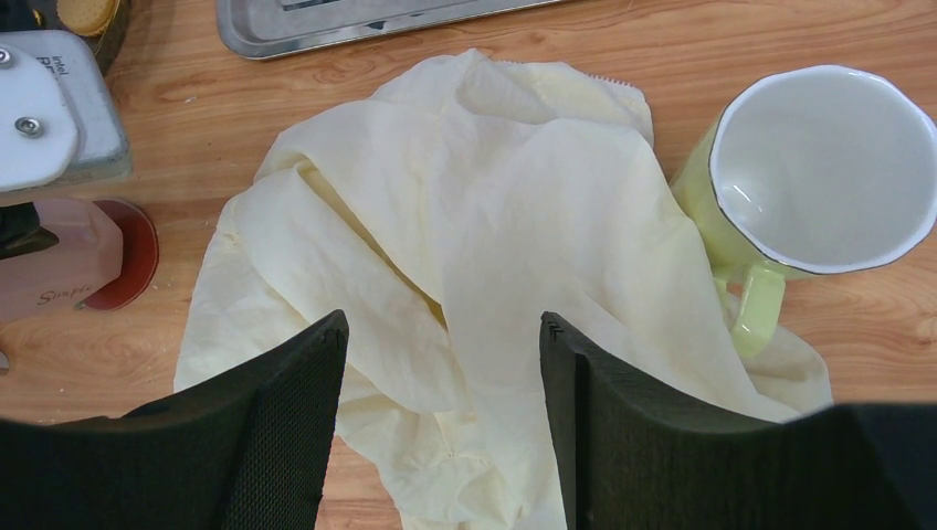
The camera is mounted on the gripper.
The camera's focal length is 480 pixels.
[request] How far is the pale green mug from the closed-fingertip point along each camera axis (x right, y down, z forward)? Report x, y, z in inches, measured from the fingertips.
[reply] (7.3, -2.3, 3.9)
